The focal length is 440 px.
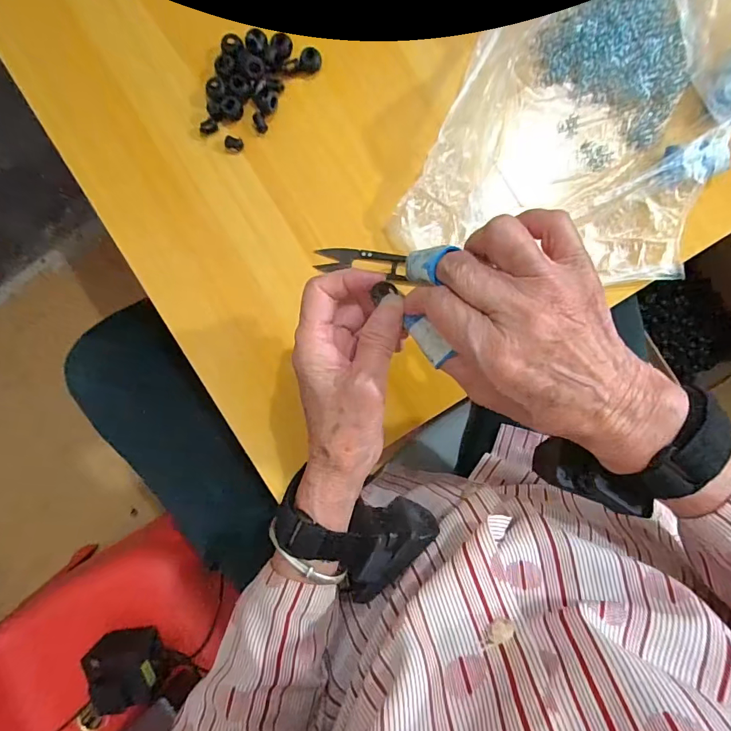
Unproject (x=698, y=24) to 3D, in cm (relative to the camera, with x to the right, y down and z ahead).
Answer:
(24.3, -24.8, 32.2)

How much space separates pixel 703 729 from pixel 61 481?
118.1cm

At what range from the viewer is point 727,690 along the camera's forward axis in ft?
0.65

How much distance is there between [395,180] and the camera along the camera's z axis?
0.35 metres

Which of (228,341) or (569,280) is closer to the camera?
(569,280)

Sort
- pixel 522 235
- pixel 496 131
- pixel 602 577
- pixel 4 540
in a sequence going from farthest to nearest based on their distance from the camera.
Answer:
pixel 4 540
pixel 496 131
pixel 602 577
pixel 522 235

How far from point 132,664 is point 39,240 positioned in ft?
2.52

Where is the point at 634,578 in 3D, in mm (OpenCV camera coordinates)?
(149, 118, 245)

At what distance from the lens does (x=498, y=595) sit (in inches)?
9.48

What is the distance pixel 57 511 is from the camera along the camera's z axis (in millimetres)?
997

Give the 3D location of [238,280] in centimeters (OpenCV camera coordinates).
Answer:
(-10.5, -7.0, 36.5)

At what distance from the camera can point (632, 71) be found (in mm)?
338

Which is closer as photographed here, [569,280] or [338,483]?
[569,280]

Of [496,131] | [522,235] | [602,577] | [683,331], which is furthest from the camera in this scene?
[683,331]

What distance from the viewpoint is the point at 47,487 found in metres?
0.99

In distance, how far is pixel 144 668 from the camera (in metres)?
0.53

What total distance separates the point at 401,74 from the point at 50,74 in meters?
0.29

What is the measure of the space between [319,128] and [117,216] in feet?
0.59

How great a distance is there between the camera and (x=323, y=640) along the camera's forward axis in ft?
0.90

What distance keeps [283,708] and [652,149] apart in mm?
468

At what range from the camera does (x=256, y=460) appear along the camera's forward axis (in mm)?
364

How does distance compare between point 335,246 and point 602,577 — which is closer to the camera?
point 602,577

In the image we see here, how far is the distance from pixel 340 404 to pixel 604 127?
0.31 metres
